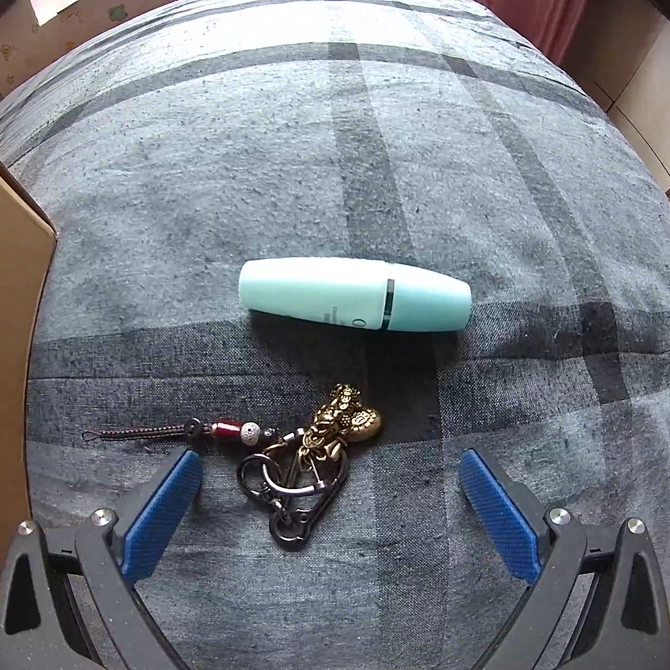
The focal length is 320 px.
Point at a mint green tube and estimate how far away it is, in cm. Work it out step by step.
Position in the image: (342, 291)
Opposite edges: (351, 326), (358, 258)
Apparent span = √((358 − 351)² + (326 − 258)²) = 68 px
Real span ≈ 2.5 cm
Distance = focal length × real span ÷ apparent span = 320 × 2.5 ÷ 68 = 11.8 cm
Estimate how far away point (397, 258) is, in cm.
13.0
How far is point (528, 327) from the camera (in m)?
0.12
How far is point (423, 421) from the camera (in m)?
0.12
